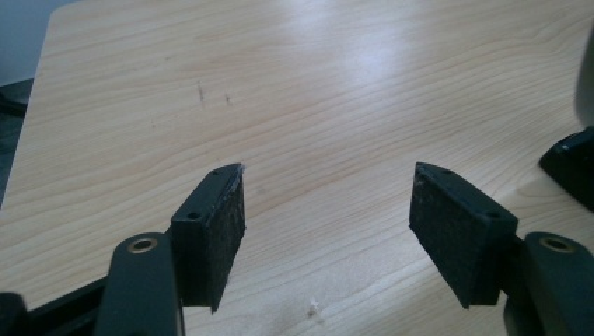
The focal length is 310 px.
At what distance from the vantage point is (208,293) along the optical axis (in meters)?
0.075

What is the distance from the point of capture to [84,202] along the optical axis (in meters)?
0.203

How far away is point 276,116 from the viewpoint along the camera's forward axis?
0.241 m

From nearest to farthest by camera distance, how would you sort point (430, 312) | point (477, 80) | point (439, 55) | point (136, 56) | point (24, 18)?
1. point (430, 312)
2. point (477, 80)
3. point (439, 55)
4. point (136, 56)
5. point (24, 18)

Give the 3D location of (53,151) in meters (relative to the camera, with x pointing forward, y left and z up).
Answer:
(0.235, 0.190, 0.012)

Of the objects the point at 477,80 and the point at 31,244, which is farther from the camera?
the point at 477,80

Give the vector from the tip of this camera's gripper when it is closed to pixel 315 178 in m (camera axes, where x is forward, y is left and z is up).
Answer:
(0.087, -0.002, 0.000)

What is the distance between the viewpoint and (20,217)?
0.651 feet

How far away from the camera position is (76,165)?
0.734ft

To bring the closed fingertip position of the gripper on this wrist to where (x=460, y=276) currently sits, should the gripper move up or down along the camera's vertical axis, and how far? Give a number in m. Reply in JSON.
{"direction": "down", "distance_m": 0.020}

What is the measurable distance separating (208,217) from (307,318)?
10.1cm

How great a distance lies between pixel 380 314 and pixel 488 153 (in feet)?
0.433

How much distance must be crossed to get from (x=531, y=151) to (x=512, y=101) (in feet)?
0.168

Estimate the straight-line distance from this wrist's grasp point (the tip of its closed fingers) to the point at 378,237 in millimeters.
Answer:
76

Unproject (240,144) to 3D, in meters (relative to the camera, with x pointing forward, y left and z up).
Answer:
(0.225, 0.042, 0.017)

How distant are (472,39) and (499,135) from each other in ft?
0.417

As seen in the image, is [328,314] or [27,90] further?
[27,90]

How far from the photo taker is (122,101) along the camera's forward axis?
0.268 m

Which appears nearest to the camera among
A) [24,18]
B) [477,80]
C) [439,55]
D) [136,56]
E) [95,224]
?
[95,224]

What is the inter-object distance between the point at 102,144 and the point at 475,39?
1.121 ft

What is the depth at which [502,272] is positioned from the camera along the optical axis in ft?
0.230

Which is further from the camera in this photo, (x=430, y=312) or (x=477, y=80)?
(x=477, y=80)

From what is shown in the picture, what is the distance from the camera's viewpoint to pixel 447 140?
21.3 cm

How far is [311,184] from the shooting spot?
198 mm

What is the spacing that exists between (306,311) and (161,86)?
0.233m

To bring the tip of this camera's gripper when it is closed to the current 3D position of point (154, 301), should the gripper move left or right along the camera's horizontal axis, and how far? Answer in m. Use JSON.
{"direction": "left", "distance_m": 0.034}

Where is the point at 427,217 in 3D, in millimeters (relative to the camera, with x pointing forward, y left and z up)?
(93, -40, -15)
